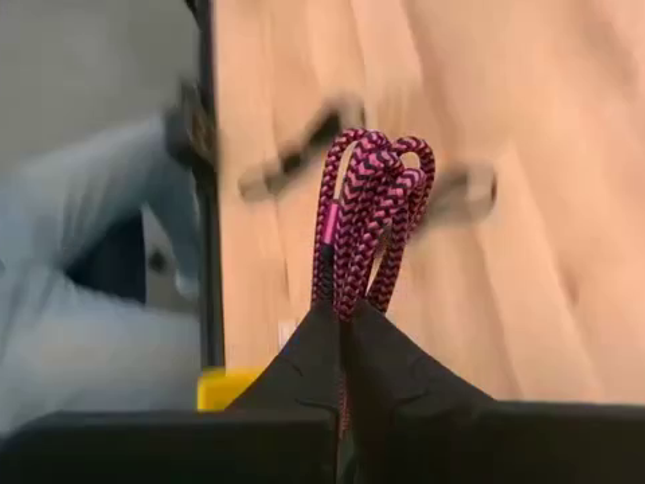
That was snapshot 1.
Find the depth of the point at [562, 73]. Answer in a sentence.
The estimated depth of the point at [562, 73] from the camera is 0.346 metres.
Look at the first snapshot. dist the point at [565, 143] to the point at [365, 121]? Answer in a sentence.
A straight line from the point at [565, 143] to the point at [365, 121] would be 0.151 metres long.
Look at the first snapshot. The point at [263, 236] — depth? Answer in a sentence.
The camera depth at the point at [263, 236] is 0.363 metres.
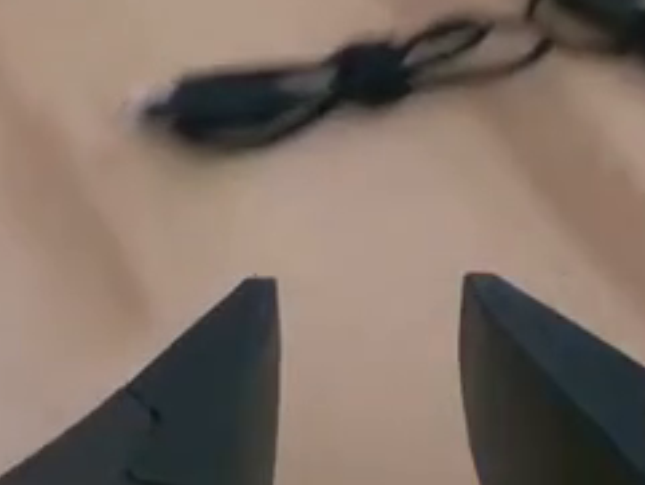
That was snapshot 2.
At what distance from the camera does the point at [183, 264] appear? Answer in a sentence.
The camera is separated from the point at [183, 264] by 0.245 metres.
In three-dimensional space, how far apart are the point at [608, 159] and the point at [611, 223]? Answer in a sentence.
From the point at [608, 159] to the point at [611, 223] it is 0.021 metres.
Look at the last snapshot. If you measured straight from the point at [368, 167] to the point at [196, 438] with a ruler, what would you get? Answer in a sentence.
In the real scene, the point at [368, 167] and the point at [196, 438] are separated by 0.197 metres, point to point.
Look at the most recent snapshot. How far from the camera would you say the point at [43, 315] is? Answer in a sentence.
From the look of it, the point at [43, 315] is 0.238 metres from the camera.
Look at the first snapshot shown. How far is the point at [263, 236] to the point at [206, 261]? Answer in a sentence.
Taking depth into account, the point at [263, 236] and the point at [206, 261] are 0.055 metres apart.
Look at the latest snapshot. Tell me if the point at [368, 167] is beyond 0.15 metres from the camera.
Yes
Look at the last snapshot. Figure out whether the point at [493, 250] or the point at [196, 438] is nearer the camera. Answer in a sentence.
Measured from the camera, the closer of the point at [196, 438] and the point at [493, 250] is the point at [196, 438].
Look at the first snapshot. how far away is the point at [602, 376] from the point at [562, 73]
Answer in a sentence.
The 3D distance between the point at [562, 73] and the point at [602, 376] comes to 0.225 metres.
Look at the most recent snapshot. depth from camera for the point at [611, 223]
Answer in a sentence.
The distance between the lens and the point at [611, 223] is 0.259 metres.
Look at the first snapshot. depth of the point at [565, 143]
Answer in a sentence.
The camera sees the point at [565, 143] at a depth of 0.325 metres.
